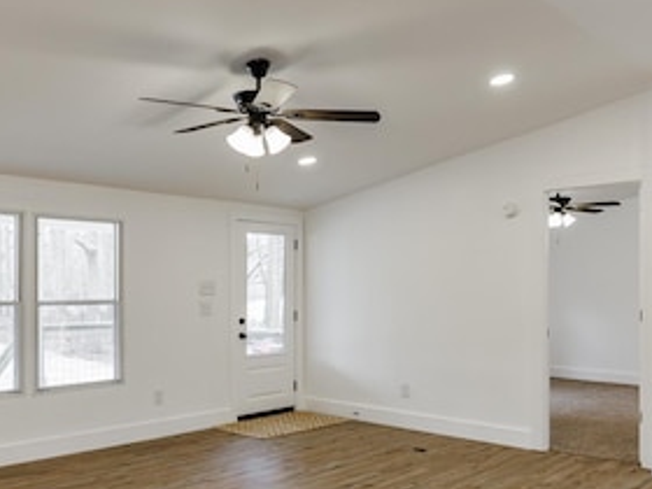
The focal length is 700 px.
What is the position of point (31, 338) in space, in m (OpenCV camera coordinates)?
(-2.43, 0.78, 5.53)

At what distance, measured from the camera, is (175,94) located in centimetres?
442

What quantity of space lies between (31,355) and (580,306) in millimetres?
7865

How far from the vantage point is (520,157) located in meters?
6.25

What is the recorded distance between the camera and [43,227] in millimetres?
5735

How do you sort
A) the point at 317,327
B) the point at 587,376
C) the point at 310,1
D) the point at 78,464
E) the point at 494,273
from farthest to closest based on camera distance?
the point at 587,376 > the point at 317,327 > the point at 494,273 > the point at 78,464 > the point at 310,1

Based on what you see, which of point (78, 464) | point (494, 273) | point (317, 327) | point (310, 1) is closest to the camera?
point (310, 1)

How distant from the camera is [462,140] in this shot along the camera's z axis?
6.23 m

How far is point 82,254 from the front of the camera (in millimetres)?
5998

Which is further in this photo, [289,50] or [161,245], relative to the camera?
[161,245]

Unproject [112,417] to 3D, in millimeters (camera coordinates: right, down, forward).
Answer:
(-1911, 1558, 6030)

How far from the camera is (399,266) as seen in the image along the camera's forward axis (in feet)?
23.0

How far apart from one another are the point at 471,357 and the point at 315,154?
7.63 feet

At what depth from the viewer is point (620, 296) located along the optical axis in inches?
395

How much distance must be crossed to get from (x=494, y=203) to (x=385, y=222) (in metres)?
1.22

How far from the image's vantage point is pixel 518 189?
245 inches

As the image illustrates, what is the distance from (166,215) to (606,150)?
3867 mm

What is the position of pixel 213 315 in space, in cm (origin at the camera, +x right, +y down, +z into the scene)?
(-115, 73, 693)

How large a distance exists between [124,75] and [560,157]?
12.1 feet

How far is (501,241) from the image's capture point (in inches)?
248

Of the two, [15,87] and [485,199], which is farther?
[485,199]

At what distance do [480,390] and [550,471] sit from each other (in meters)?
1.13

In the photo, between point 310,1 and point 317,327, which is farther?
point 317,327
